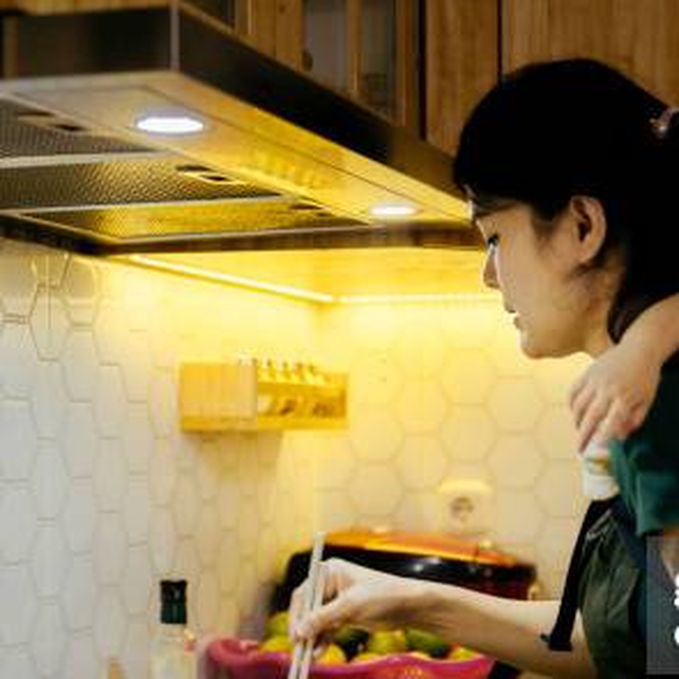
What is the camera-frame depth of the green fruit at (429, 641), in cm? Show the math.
Edges: (406, 634), (454, 648)
Physical size across the view: about 7.5 cm
Size in the image = sqrt((454 - 406)^2 + (648 - 634)^2) = 50 px
Focal length: about 1430 px
Depth = focal length * physical size / size in the image = 1430 * 7.5 / 50 = 214.5 cm
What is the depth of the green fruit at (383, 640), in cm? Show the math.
Edges: (365, 643), (407, 640)
Physical size across the view: about 6.2 cm
Size in the image = sqrt((407 - 365)^2 + (643 - 640)^2) = 42 px
Depth = focal length * physical size / size in the image = 1430 * 6.2 / 42 = 211.1 cm
